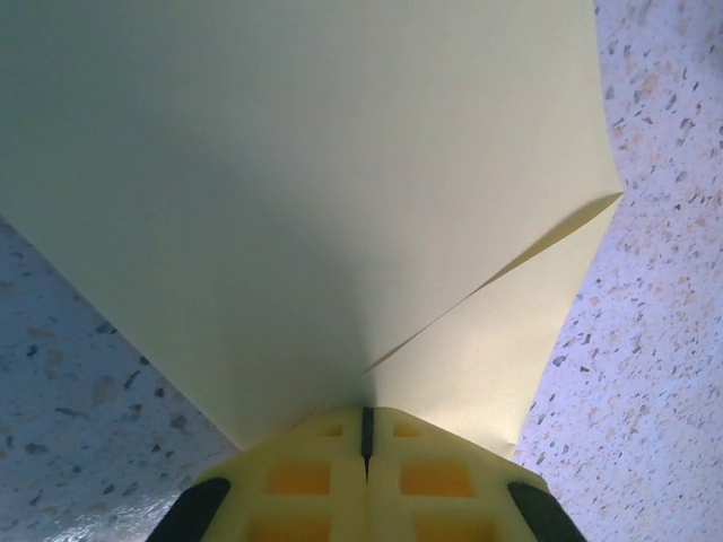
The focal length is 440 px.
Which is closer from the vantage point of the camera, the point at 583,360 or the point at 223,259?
the point at 223,259

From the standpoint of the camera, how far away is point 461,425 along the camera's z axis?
10.6cm

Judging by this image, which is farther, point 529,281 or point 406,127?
point 529,281

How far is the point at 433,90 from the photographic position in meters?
0.073

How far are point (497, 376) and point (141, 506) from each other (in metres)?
0.079

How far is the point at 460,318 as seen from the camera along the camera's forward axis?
0.094 metres

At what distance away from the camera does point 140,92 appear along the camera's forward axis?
5.7 cm

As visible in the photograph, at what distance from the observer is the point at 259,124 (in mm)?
64

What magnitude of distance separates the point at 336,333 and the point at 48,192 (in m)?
0.049

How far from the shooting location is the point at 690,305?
0.131m

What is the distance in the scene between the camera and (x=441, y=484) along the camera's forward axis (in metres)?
0.072

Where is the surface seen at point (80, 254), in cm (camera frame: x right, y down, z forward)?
(-3.9, -0.2, 6.0)

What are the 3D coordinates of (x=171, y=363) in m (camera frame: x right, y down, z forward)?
(-0.031, 0.015, 0.071)

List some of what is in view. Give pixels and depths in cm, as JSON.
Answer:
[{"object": "folded paper", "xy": [318, 169], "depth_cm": 7.0}, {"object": "speckled desk", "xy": [68, 385], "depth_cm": 6.6}]

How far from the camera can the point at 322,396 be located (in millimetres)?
87

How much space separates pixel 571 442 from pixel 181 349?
0.382 feet

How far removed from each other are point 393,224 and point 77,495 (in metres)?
0.071

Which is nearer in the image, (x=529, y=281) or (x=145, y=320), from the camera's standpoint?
(x=145, y=320)
